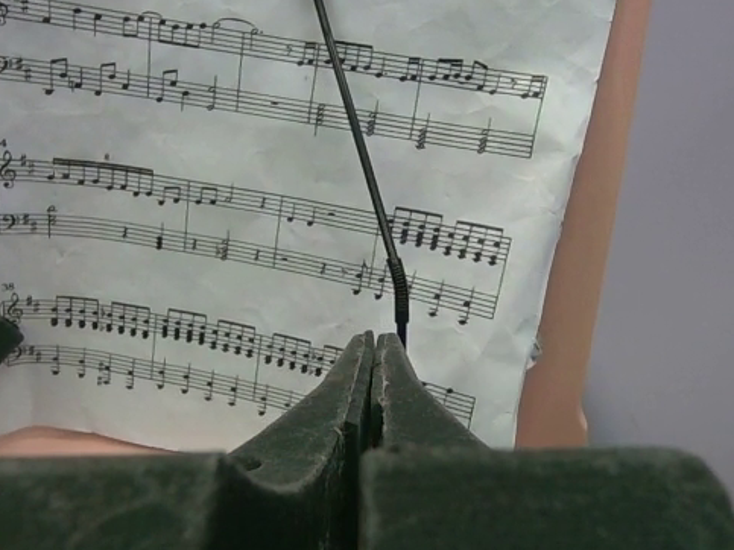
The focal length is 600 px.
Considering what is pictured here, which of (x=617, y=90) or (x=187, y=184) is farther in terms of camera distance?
(x=187, y=184)

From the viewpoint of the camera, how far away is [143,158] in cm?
21.1

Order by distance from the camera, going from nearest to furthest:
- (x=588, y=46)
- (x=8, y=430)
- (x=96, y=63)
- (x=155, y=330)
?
(x=588, y=46), (x=96, y=63), (x=155, y=330), (x=8, y=430)

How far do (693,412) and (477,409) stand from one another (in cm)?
14.8

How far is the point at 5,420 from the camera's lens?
0.246 meters

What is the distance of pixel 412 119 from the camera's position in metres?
0.191

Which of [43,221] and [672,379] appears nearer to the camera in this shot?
[43,221]

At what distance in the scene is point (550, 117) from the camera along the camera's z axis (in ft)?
0.599

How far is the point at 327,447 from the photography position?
8.0 cm

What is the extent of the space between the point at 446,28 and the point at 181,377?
156 millimetres

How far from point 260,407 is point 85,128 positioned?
117 mm

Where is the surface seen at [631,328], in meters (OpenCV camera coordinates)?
(0.127, 0.026, 0.279)

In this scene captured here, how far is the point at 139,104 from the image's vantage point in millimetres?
206

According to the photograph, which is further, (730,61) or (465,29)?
(730,61)

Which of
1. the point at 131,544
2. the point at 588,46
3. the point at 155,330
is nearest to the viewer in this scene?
the point at 131,544

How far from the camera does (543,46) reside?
0.589ft

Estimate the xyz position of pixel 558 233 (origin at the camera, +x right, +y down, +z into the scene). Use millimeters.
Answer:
(63, -14, 192)

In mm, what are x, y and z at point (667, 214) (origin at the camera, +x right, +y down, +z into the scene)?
(135, -27, 258)

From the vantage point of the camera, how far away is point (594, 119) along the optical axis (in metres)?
0.184

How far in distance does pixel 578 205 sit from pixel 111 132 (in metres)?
0.161

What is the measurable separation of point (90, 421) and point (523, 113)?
0.201 metres

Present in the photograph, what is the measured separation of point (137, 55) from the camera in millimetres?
201

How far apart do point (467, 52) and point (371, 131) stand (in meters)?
0.039
